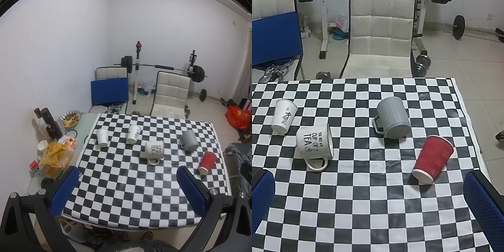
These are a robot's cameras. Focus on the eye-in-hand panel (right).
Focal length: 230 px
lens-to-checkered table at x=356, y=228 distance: 49cm
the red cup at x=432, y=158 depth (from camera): 55cm
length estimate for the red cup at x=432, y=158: 13cm
